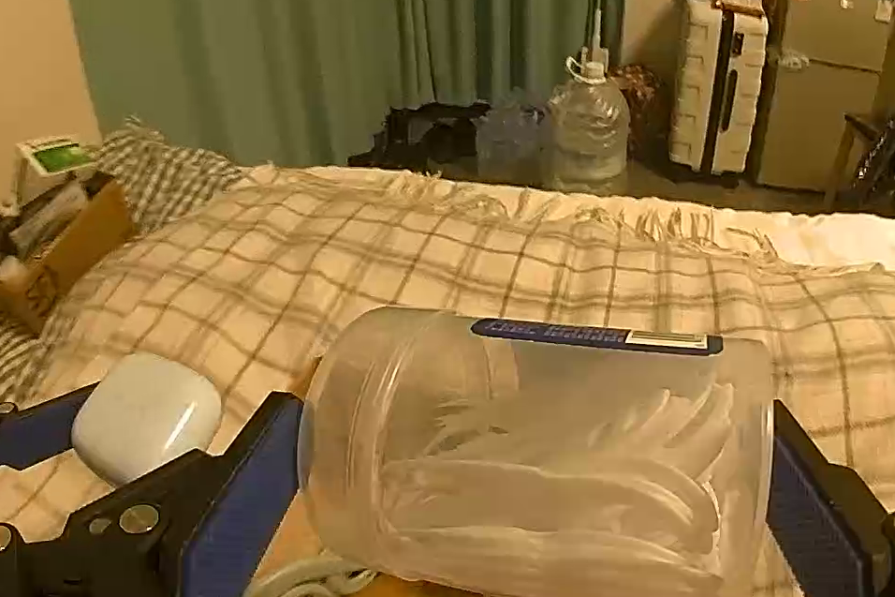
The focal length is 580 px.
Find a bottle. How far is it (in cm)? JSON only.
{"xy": [587, 108], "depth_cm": 170.9}
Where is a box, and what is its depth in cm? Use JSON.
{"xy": [104, 226], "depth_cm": 56.0}
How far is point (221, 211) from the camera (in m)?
0.571
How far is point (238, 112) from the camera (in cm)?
131.1
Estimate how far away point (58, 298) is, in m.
0.501
